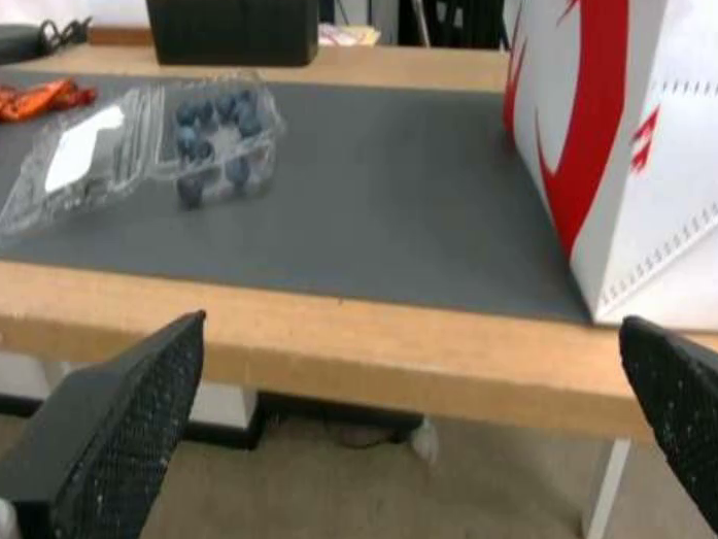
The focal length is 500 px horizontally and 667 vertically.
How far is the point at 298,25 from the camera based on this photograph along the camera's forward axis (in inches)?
28.20

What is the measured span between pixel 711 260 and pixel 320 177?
282 mm

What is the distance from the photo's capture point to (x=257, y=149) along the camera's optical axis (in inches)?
16.68

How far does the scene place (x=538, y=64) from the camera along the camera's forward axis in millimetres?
345

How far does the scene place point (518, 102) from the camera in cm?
41.0

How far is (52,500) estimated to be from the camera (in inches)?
2.62

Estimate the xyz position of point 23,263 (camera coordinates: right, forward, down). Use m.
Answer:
(-0.220, 0.331, -0.003)

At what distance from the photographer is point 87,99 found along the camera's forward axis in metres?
0.595

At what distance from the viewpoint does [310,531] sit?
1.090 m

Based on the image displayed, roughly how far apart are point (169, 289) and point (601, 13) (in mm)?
267

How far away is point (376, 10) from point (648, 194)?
2.116m

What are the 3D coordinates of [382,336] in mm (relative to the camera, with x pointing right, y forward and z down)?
(13, 267, 28)

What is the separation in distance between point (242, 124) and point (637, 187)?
33.3cm

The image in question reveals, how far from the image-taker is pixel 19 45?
781 mm

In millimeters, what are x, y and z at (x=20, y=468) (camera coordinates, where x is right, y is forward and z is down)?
(-49, 72, 22)

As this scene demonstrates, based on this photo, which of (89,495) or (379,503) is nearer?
(89,495)

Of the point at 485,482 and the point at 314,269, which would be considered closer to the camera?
the point at 314,269

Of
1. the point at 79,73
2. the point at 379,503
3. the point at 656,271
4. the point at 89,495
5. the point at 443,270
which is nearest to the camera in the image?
the point at 89,495

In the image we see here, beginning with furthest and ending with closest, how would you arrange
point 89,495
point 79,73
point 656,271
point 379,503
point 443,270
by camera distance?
point 379,503 > point 79,73 > point 443,270 > point 656,271 > point 89,495

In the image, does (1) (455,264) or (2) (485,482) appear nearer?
(1) (455,264)

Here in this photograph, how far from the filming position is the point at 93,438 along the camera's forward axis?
77mm

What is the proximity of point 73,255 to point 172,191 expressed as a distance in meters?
0.093

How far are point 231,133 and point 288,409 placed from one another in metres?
0.943
